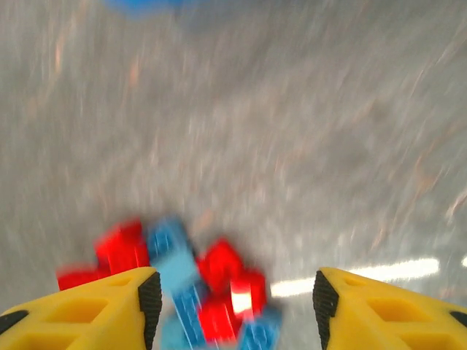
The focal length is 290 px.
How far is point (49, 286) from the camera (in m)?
0.390
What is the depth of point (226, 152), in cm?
27.1
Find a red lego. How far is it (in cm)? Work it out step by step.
Pixel: (246, 286)
Opposite edges: (246, 270), (250, 319)
Apparent size = √((250 − 246)² + (319 − 270)²) = 49 px
Real size ≈ 4.2 cm
Distance = focal length × real size / apparent size = 290 × 4.2 / 49 = 24.9 cm
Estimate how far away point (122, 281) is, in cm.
7.9
